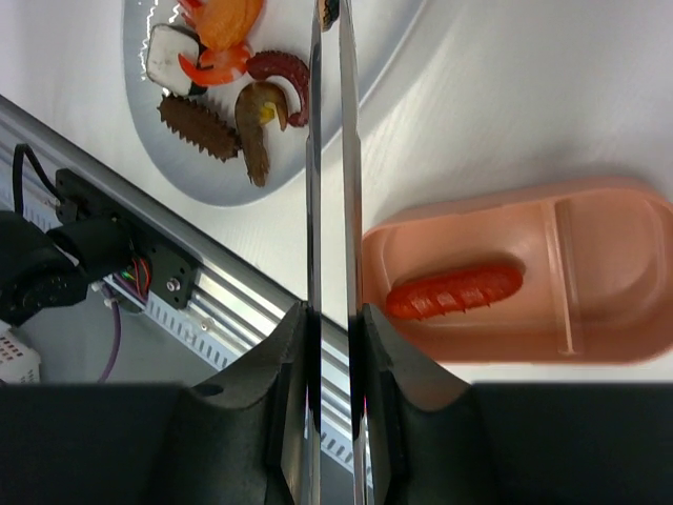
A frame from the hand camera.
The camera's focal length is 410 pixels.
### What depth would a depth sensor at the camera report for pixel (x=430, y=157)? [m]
0.271 m.

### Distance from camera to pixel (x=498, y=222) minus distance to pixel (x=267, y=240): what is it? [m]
-0.095 m.

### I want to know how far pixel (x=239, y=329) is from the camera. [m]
0.416 m.

